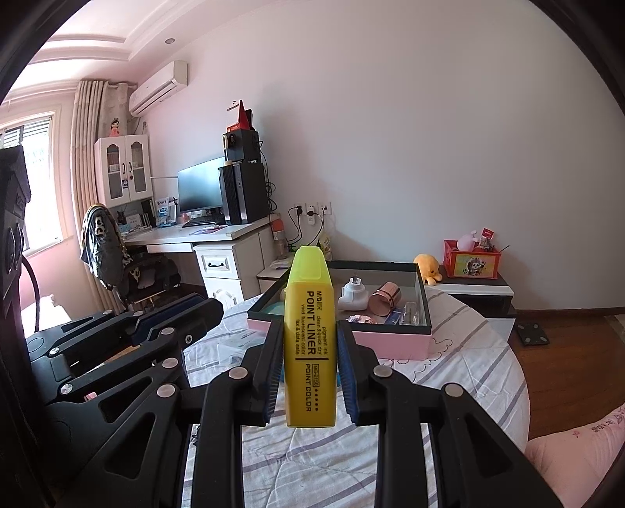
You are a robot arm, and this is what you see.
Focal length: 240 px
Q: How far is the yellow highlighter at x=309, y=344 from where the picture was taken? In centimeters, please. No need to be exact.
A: About 11 cm from the camera.
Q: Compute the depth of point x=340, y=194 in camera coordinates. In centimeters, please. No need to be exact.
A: I'd say 145 cm.
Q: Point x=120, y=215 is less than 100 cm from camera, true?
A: Nope.
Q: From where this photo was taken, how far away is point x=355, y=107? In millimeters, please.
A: It's about 1221 mm away.
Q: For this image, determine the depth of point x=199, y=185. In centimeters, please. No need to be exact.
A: I'd estimate 160 cm.
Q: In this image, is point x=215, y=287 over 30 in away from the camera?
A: Yep.
